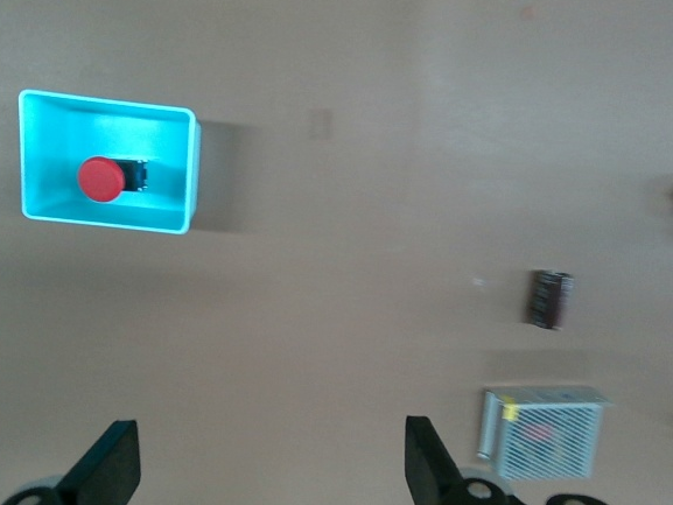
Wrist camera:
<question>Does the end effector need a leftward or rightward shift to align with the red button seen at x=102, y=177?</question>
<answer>Left, that's it.</answer>
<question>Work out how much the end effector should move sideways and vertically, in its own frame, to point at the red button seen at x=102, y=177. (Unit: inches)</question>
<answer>Move 6.3 inches left and 4.4 inches up.</answer>
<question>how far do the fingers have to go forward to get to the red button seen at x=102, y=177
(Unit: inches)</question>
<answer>Around 8.8 inches forward.</answer>
